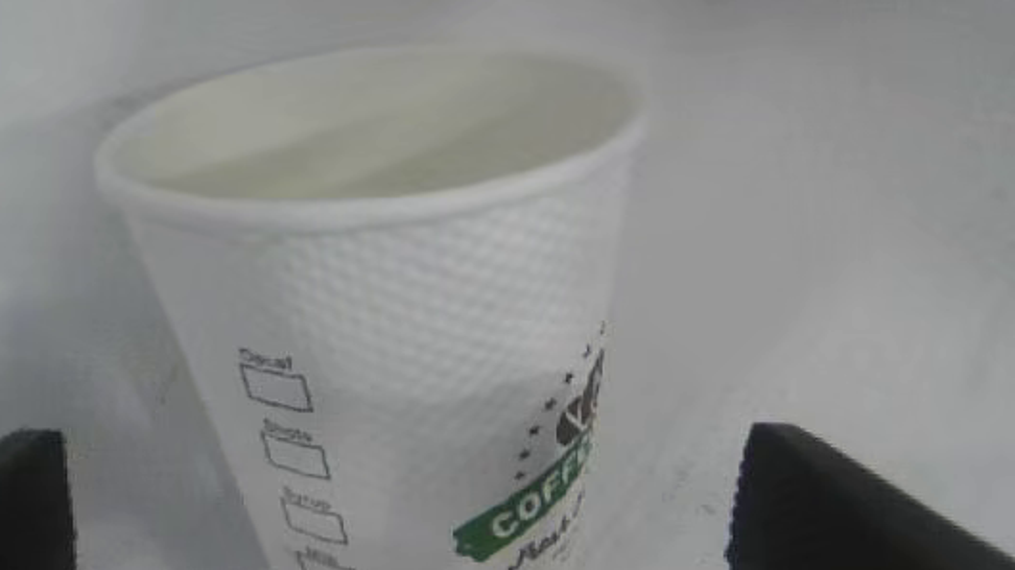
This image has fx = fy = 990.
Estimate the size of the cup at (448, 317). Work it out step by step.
True span ≈ 10.7 cm
Opposite edges: (331, 54), (559, 568)
Span in the image = √((559 - 331)² + (568 - 54)²) = 562 px
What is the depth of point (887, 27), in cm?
18.6
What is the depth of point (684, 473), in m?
0.229
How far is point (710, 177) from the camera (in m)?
0.200
